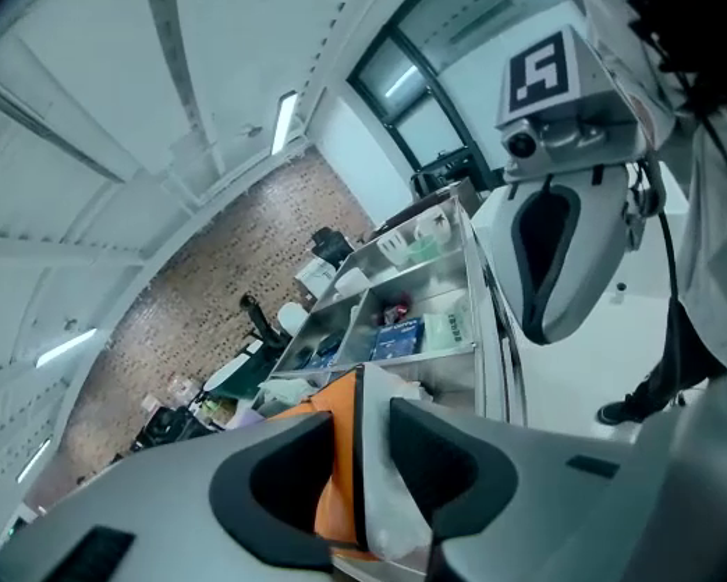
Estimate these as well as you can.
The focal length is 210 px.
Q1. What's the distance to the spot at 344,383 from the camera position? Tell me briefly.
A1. Close to 9.8 cm.

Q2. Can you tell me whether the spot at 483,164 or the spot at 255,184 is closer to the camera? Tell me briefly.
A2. The spot at 483,164, it seems.

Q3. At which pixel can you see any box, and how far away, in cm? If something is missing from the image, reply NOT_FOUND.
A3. 340,458, 8.1 cm

